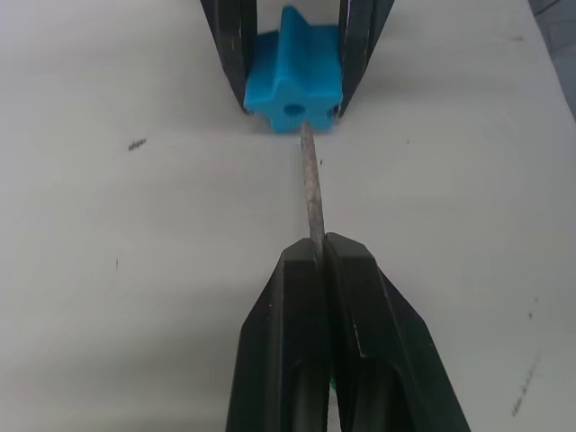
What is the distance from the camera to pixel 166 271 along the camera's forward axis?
4.60 inches

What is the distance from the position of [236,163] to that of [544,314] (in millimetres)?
111

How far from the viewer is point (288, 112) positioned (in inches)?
4.80

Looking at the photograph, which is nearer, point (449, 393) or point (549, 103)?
point (449, 393)

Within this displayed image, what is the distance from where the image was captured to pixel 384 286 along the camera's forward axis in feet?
0.227

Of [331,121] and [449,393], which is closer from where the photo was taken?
[449,393]

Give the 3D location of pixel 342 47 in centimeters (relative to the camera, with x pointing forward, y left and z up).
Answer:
(11.3, -1.7, 5.4)

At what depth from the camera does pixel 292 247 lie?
85mm

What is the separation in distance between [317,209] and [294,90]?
0.125 feet

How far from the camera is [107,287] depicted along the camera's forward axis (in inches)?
4.58

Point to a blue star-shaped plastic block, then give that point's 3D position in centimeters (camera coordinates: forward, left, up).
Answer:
[295, 82], at (10.9, -0.2, 4.1)

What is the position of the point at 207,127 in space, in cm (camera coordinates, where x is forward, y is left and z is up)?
(13.7, 3.1, 3.4)

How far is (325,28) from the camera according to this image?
11.9cm

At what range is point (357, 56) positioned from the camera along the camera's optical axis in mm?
112

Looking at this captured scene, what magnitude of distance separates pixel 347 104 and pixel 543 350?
0.098 metres

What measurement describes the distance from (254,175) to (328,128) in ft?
0.105

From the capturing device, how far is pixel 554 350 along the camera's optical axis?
0.337ft
